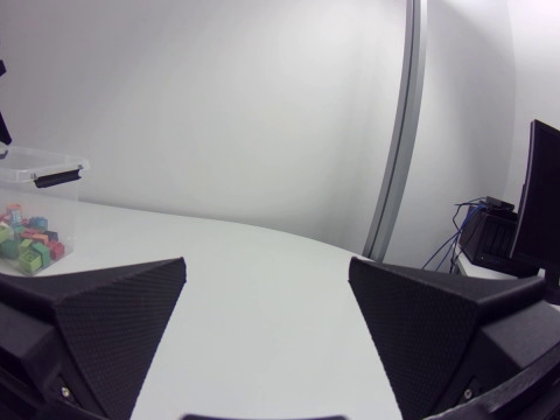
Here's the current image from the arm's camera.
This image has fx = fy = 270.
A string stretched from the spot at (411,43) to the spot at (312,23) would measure 33.2 centimeters.
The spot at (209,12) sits 62.0 centimeters from the camera.
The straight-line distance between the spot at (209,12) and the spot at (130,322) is 85.9 centimeters.
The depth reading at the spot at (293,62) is 74.2 centimeters.
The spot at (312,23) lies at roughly 71.6 centimeters from the camera.
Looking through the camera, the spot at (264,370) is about 27.6 centimeters away.
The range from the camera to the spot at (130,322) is 6.1 centimeters.
